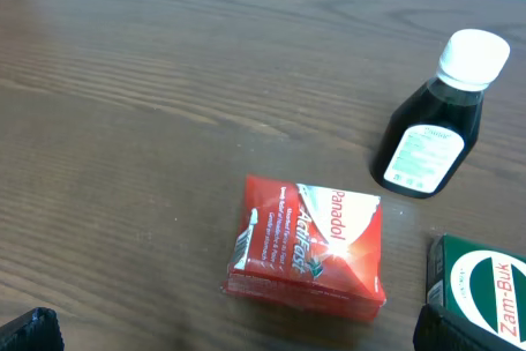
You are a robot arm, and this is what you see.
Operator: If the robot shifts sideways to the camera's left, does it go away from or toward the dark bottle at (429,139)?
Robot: away from
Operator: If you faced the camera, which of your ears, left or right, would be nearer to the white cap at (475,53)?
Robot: left
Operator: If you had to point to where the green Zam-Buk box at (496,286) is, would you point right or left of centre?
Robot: right
